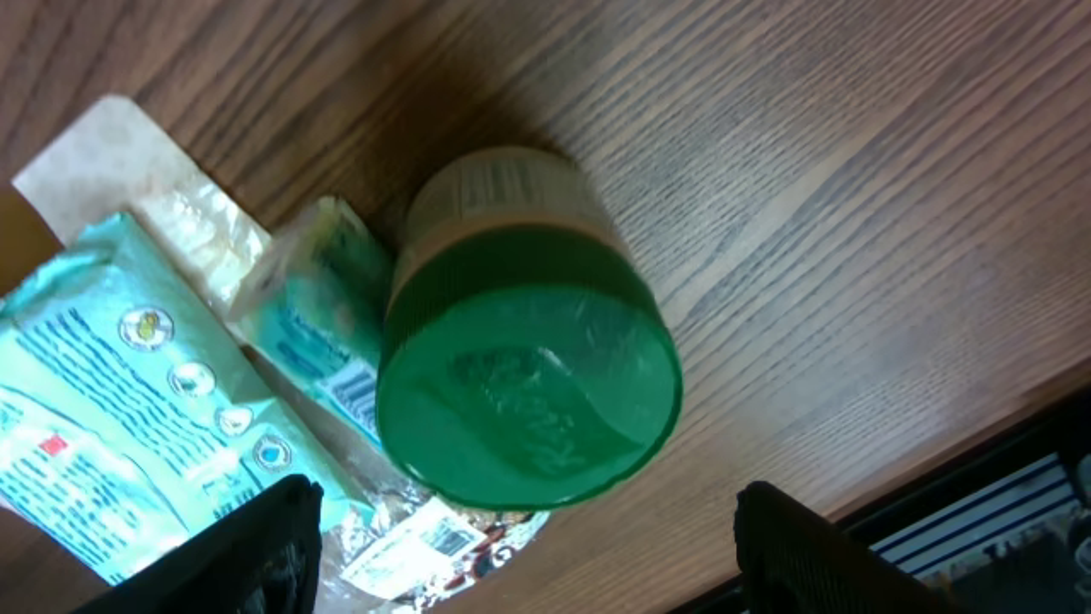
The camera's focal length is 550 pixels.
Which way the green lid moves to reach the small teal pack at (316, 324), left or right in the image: left.
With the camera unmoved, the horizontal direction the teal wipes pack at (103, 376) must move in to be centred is right.
